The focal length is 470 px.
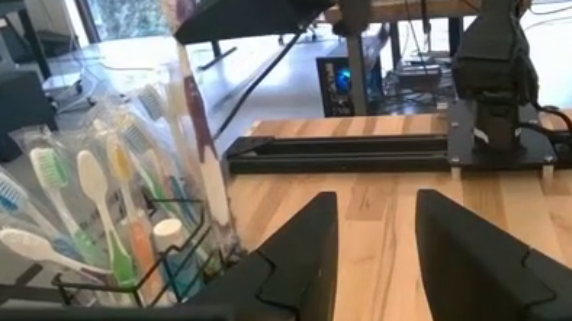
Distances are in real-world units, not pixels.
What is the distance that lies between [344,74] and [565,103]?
3.996ft

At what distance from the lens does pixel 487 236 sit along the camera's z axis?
77 mm

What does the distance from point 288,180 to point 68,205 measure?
1.093 ft

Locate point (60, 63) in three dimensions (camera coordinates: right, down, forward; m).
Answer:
(-2.197, -0.964, 4.801)

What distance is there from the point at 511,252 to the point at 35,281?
2.323 meters

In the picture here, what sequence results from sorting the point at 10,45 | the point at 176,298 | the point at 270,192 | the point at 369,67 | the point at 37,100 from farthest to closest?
the point at 10,45 → the point at 37,100 → the point at 369,67 → the point at 270,192 → the point at 176,298

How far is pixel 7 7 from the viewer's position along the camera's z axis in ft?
12.422

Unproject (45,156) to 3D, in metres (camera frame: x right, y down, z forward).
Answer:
(-0.158, -0.004, 0.329)

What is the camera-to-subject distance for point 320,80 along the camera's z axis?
2.578 meters

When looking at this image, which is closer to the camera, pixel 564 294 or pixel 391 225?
pixel 564 294

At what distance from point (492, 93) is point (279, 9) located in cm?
33.3

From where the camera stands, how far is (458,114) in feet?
2.169

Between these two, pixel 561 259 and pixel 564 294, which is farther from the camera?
pixel 561 259

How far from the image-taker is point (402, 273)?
43.8 centimetres

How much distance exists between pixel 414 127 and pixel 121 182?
47.3 cm

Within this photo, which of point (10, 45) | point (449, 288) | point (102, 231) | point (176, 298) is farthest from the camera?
point (10, 45)

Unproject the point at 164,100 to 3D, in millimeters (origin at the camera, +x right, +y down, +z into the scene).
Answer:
(-99, -50, 398)

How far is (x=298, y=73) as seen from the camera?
12.239 ft

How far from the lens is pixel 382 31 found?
2.884m

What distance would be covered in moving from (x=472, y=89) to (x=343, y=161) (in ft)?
0.629

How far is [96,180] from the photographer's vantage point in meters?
0.324

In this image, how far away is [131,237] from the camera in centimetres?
35.1

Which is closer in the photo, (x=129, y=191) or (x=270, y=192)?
(x=129, y=191)
